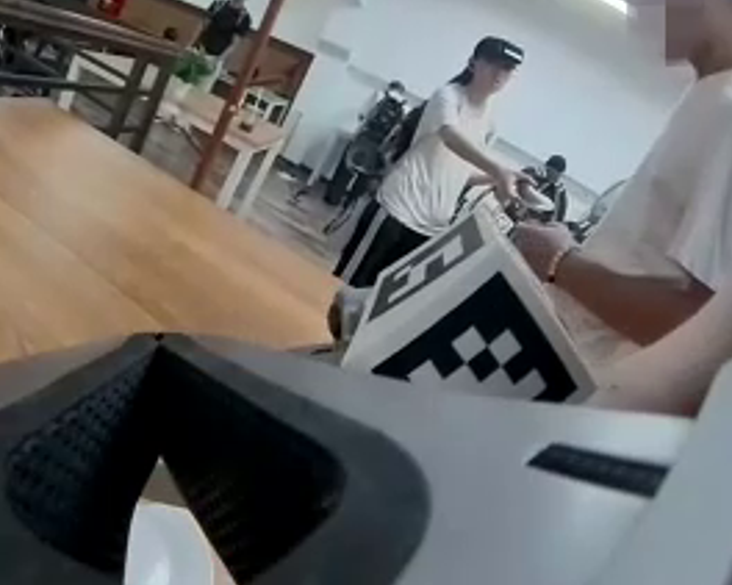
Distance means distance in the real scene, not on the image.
how far apart the point at [1, 242] and the point at [18, 148]
No need to be exact.
Close to 32 centimeters.
How far off is the point at [497, 31] from whoever took this picture? No need to be exact.
That's 423 centimeters.
Pick the farther one: the point at [1, 242] or the point at [281, 198].
Looks like the point at [281, 198].
Estimate the depth separation of the point at [253, 237] relative to the point at [18, 148]. No need to be exact.
Looks like 34 centimeters.
